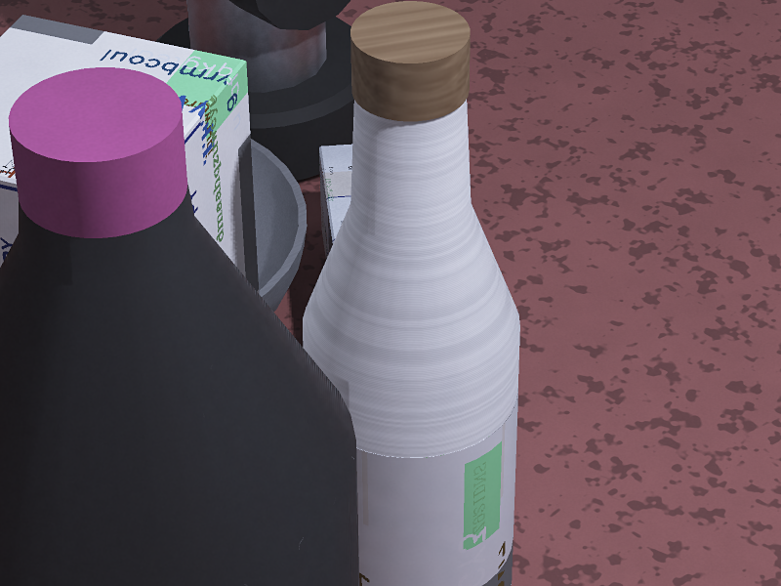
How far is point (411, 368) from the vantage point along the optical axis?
0.60 m

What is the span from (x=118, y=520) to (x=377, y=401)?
0.21m

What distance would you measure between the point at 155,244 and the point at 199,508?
49mm

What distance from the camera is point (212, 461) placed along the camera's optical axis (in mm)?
408

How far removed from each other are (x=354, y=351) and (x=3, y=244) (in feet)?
0.32

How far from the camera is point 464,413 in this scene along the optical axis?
610 mm

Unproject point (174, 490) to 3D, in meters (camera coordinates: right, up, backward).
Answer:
(-0.039, -0.035, -0.405)

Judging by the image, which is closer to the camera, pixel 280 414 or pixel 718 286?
pixel 280 414

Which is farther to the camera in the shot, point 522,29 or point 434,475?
point 522,29

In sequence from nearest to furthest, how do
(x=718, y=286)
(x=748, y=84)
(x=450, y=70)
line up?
1. (x=450, y=70)
2. (x=718, y=286)
3. (x=748, y=84)

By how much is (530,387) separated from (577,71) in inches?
8.41

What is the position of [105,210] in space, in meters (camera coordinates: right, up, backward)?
(-0.049, 0.014, -0.388)

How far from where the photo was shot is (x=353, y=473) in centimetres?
43.8

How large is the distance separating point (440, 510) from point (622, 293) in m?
0.25

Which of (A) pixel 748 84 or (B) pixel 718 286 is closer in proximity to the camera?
(B) pixel 718 286

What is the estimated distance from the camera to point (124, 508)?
1.326 ft

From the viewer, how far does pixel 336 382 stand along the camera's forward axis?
0.61 metres

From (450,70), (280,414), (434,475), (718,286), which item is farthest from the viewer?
(718,286)

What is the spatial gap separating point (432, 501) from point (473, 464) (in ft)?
0.05

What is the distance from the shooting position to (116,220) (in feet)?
1.28

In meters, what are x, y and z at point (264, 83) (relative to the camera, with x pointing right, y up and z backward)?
(-0.050, 0.083, -0.905)

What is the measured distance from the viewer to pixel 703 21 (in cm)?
101.5

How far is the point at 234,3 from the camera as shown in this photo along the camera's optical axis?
881mm
